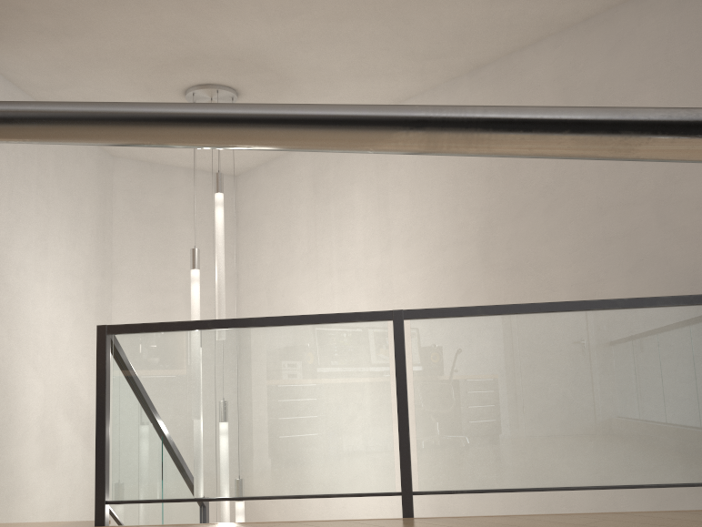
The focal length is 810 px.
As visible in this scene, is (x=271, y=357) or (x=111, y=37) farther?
(x=111, y=37)

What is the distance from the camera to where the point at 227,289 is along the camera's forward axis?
7469 millimetres

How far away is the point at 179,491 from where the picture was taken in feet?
13.2

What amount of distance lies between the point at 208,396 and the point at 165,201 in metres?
3.48

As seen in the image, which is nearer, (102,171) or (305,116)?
(305,116)

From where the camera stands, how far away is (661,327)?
3.90 metres

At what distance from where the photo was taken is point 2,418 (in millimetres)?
4945

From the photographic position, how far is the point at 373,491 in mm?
3926

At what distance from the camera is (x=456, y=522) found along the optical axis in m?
3.66

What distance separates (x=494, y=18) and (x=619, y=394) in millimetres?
2235

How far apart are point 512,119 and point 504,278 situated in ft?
16.1

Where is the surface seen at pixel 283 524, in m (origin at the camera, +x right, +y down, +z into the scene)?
(-0.32, 1.24, 3.82)

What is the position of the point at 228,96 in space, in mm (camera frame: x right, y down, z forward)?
(-850, -1157, 5604)

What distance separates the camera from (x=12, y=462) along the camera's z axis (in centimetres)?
503

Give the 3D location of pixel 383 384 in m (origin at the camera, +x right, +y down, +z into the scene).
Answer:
(0.16, 0.60, 4.00)

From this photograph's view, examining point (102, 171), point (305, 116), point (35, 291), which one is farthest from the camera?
point (102, 171)

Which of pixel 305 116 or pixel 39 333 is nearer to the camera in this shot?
pixel 305 116

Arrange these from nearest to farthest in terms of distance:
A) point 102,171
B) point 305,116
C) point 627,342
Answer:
1. point 305,116
2. point 627,342
3. point 102,171

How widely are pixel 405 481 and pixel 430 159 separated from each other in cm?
252

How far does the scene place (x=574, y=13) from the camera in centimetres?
463

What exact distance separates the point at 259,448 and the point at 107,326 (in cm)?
101

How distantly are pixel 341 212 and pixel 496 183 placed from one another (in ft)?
5.25

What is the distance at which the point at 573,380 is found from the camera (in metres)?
3.91
